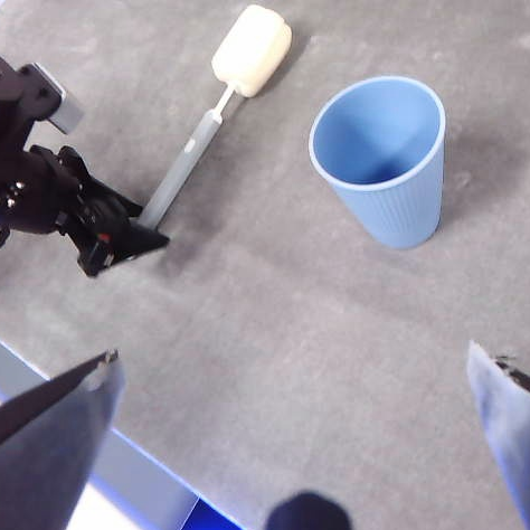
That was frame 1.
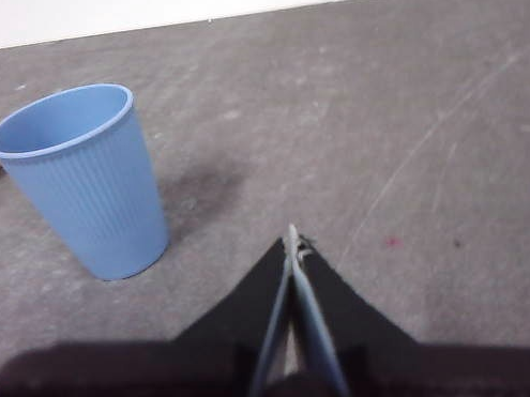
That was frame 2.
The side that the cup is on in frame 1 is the right.
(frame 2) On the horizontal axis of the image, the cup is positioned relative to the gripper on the left.
